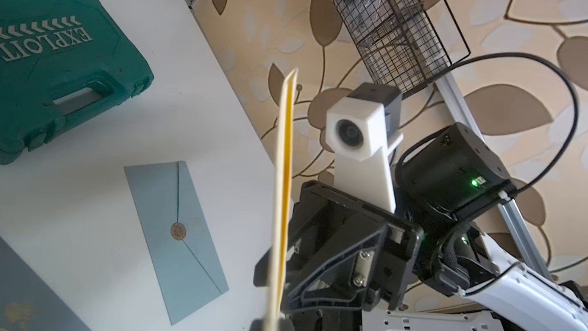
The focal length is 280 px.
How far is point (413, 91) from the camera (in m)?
0.540
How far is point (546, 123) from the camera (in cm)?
53.2
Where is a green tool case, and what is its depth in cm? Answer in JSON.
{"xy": [0, 40], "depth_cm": 30.4}
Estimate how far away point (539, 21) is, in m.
0.497
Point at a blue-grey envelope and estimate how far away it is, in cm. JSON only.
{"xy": [192, 281], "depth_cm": 42.8}
